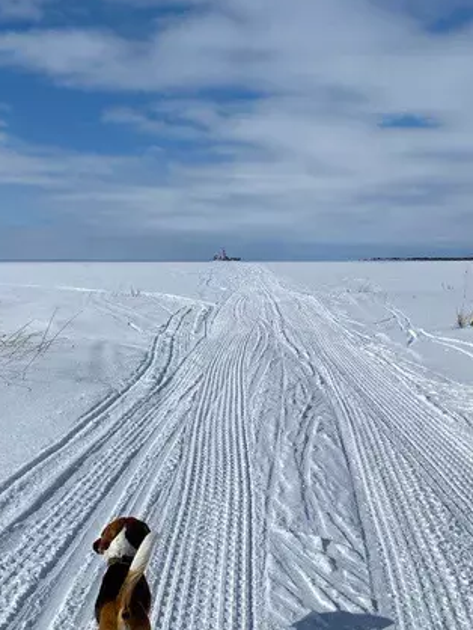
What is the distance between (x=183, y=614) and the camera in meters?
3.09

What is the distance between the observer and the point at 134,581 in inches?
88.1

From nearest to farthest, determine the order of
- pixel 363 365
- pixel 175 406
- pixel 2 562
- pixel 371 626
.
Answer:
pixel 371 626 < pixel 2 562 < pixel 175 406 < pixel 363 365

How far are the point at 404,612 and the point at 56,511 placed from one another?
7.01 feet

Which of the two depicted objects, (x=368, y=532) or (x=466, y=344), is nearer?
(x=368, y=532)

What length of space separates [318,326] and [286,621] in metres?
10.1

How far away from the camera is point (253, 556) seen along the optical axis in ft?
12.0

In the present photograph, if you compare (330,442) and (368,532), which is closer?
(368,532)

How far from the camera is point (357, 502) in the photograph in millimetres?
4376

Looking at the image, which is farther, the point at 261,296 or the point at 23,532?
the point at 261,296

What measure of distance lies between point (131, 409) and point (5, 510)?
99.7 inches

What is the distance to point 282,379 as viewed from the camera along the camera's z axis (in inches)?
321

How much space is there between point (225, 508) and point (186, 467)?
2.68 ft

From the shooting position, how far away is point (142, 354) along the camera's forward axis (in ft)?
32.4

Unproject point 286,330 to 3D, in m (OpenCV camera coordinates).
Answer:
(0.90, 0.29, 12.29)

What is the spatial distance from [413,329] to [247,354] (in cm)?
407

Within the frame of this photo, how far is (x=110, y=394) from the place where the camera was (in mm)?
7333

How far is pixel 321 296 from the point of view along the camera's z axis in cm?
1961

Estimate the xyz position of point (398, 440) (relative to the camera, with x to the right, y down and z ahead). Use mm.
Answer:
(1350, 1052, 5741)

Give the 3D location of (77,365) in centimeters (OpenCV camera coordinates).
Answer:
(-195, 63, 873)

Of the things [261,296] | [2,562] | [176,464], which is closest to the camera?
[2,562]

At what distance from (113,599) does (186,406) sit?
454cm

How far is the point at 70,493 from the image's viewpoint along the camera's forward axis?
14.8 feet
